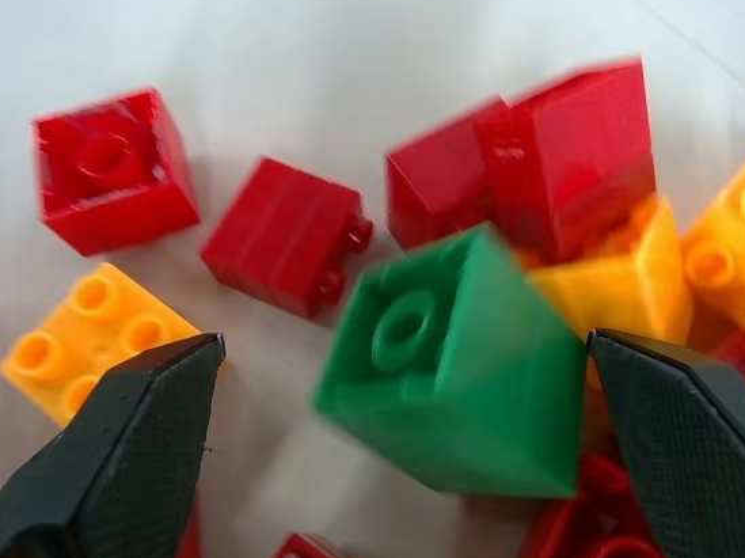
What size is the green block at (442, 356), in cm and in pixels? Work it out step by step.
Actual size ≈ 4.8 cm
Edges: (330, 349), (583, 367)
Apparent size = √((583 − 330)² + (367 − 349)²) = 254 px
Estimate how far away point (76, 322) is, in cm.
11.1
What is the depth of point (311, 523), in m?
0.117
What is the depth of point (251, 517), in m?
0.117
